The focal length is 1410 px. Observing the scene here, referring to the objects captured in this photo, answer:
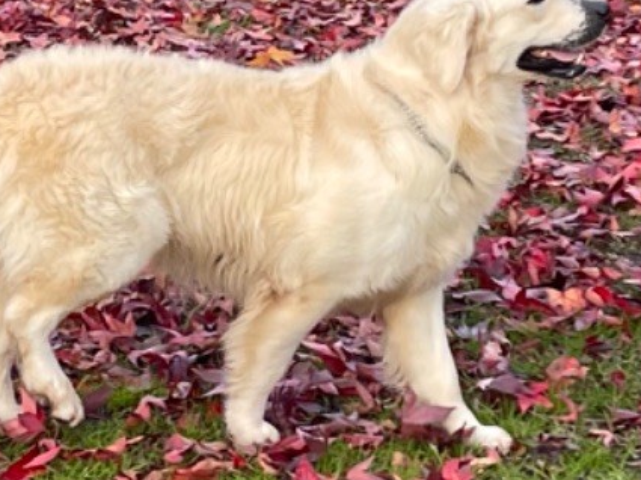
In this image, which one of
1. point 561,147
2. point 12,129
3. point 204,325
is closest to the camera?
point 12,129

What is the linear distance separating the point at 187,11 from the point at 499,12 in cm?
455

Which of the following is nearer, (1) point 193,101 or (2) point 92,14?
(1) point 193,101

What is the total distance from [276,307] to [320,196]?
409 millimetres

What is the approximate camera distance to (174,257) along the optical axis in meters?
5.04

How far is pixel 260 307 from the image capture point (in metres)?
4.86

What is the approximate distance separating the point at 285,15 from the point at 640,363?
4.39 m

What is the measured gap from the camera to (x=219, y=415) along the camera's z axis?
201 inches

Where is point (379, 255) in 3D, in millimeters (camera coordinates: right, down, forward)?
(194, 52, 4739)

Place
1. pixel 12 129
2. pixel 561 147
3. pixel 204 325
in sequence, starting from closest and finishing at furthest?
1. pixel 12 129
2. pixel 204 325
3. pixel 561 147

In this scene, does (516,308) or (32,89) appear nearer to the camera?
(32,89)

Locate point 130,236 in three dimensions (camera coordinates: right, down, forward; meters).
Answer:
(-0.64, -0.01, 4.69)

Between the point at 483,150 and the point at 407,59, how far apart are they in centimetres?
41

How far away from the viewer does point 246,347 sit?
4.85 metres

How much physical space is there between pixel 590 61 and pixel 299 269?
4509mm

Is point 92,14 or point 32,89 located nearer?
point 32,89

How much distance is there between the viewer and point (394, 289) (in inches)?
193

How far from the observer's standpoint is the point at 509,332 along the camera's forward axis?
228 inches

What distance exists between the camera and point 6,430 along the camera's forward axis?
4818mm

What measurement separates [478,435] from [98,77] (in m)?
1.80

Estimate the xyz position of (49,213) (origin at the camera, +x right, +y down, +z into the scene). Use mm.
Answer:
(-894, -87, 4591)

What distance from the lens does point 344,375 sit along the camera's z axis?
5468 mm

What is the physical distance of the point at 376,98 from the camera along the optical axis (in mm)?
4846
